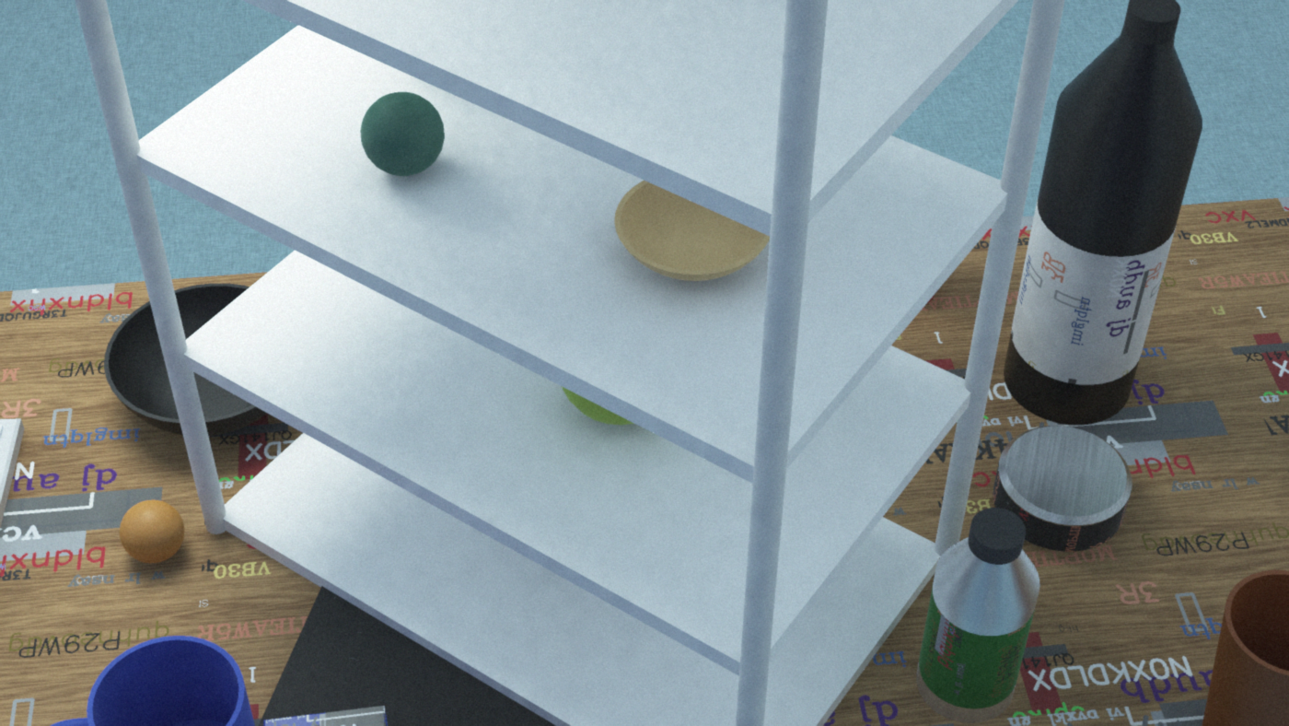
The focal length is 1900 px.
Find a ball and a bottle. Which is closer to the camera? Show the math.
Ball: at (402, 134), depth: about 96.4 cm
Bottle: at (1104, 223), depth: about 117.0 cm
Compare the depths: 96.4 < 117.0
Closer: ball
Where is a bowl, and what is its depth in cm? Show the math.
Pixel: (683, 235)
Endpoints: (616, 211), (741, 267)
Span in pixels = sqrt((741 - 616)^2 + (267 - 211)^2) = 137 px
Physical span: about 6.8 cm
Depth = focal length * physical span / span in pixels = 1900 * 6.8 / 137 = 94.3 cm
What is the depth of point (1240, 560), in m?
1.216
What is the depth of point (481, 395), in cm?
109.2
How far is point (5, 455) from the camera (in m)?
1.254
